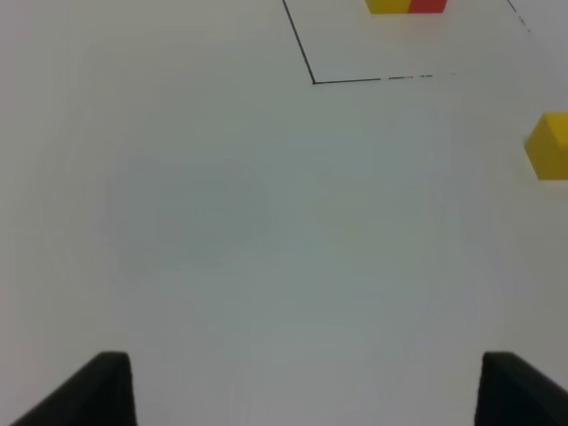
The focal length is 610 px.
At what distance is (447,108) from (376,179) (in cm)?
11.0

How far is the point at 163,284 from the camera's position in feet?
1.232

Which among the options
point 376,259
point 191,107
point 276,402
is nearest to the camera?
point 276,402

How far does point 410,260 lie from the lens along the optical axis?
16.08 inches

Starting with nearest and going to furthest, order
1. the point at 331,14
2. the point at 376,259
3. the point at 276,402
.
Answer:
the point at 276,402 → the point at 376,259 → the point at 331,14

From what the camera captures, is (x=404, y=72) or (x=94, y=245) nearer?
(x=94, y=245)

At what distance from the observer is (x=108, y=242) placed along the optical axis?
39.1 centimetres

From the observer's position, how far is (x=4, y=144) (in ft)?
1.425

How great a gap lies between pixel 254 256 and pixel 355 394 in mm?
109

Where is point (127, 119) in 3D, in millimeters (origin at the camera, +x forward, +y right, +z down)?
(463, -118, -70)

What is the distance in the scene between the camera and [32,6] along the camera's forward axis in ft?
1.763

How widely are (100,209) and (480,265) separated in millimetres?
258

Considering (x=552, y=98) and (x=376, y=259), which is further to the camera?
(x=552, y=98)

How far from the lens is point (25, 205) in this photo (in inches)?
15.83

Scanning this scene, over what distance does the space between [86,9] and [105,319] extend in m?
0.310

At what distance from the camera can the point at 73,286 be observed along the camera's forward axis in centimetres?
36.8

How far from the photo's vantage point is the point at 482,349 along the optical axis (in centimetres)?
37.1

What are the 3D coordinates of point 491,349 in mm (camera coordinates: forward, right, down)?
(371, 127, 84)

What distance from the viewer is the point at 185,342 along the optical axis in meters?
0.352

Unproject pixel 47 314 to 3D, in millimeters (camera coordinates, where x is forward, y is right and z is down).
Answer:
(355, -136, 58)

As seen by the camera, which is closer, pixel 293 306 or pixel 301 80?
pixel 293 306

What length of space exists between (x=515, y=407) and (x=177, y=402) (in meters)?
0.058

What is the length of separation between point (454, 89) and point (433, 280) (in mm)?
202
